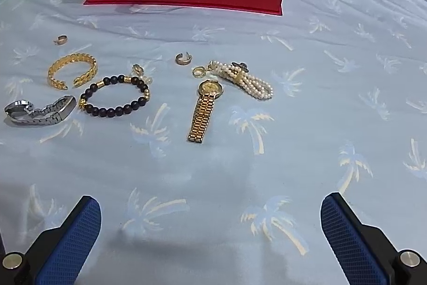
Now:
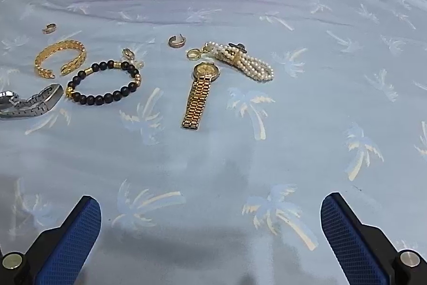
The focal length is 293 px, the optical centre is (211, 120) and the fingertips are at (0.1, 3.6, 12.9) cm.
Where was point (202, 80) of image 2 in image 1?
[206, 97]
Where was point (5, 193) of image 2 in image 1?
[18, 197]
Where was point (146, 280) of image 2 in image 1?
[152, 280]
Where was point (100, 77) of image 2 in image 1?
[111, 90]
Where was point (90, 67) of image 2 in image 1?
[101, 81]
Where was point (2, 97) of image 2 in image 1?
[17, 105]
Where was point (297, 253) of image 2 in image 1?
[285, 261]
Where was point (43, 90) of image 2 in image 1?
[56, 101]
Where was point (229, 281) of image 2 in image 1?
[226, 283]
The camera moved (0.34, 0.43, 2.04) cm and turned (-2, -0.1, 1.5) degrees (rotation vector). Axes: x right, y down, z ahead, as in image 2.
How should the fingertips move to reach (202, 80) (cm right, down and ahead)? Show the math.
Match in image 1: (206, 97)
Lens distortion: small
Without the rotation = (206, 97) rotated by (2, 0.1, -1.5) degrees = (206, 87)
Disparity in y = 87 - 80 = 7 px, too small to triangulate
Depth by eye ~ 25.9 cm
Right of the camera = (x - centre x) * depth / focal length = (202 - 211) * 25.9 / 293 = -0.8 cm
Down from the camera = (y - centre y) * depth / focal length = (80 - 120) * 25.9 / 293 = -3.5 cm
Offset = (right, down, depth) - fingertips = (-0.8, -3.5, 25.9) - (0.1, 3.6, 12.9) = (-0.9, -7.1, 13.0) cm
Would the fingertips close on that exact spot? no
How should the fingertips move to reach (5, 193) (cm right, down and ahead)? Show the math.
Match in image 1: (18, 197)
Lens distortion: too large to triangulate
Depth by eye ~ 17.9 cm
Right of the camera ~ -15.9 cm
Down from the camera ~ 5.6 cm
Offset = (right, down, depth) - fingertips = (-15.9, 5.6, 17.9) - (0.1, 3.6, 12.9) = (-16.0, 2.0, 5.0) cm
Would the fingertips close on that exact spot? no
